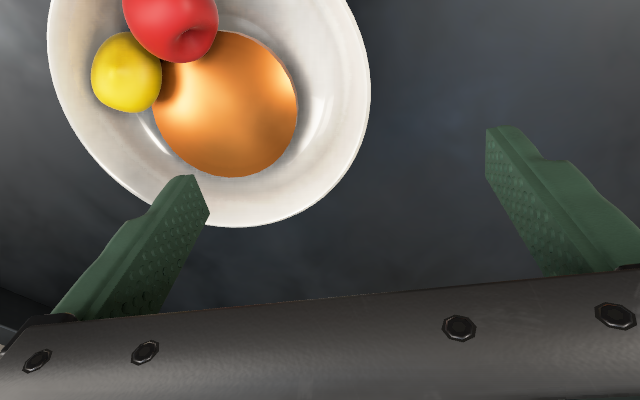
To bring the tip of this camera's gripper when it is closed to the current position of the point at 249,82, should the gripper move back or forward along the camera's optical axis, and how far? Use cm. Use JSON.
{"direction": "forward", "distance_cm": 7.5}

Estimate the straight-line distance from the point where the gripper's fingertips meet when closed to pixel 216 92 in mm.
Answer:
115

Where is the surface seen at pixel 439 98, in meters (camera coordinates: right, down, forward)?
(0.078, -0.066, 0.255)

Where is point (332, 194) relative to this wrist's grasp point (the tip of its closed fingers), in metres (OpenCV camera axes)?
(0.003, 0.006, 0.146)

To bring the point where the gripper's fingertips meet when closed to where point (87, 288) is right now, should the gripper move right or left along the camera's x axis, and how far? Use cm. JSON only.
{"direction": "left", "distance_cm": 6.8}

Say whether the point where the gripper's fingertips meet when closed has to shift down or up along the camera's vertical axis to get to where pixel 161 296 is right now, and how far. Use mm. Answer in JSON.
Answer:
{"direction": "down", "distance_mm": 40}

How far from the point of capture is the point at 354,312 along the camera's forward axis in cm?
6.3

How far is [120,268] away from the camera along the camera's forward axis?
4.34 inches

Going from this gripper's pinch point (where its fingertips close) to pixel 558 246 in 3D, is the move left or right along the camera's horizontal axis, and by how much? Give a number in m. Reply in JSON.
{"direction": "right", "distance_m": 0.050}

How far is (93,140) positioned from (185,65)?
70 mm

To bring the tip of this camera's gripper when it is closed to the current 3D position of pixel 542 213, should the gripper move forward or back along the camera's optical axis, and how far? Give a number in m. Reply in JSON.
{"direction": "back", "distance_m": 0.056}

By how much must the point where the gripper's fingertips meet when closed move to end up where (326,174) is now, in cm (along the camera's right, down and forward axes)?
(-0.2, -0.6, 8.7)

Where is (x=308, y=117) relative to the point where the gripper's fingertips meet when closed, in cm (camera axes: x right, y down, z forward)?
(-1.4, -4.3, 9.9)

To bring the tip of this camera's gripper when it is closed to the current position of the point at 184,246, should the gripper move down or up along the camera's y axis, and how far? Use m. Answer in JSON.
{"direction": "down", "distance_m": 0.027}

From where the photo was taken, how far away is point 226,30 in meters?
0.232

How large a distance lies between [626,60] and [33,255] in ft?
1.558

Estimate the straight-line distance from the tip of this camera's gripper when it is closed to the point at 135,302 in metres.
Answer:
0.082

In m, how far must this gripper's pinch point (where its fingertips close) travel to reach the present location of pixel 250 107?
0.103

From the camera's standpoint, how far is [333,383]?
2.11 inches

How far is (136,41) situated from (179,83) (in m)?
0.030
